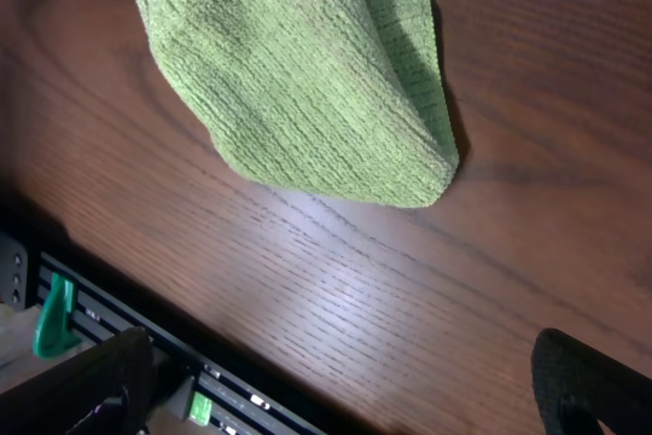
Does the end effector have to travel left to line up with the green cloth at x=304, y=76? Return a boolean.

true

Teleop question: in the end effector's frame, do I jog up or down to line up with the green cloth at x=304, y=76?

up

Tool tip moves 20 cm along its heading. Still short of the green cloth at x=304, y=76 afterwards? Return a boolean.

false

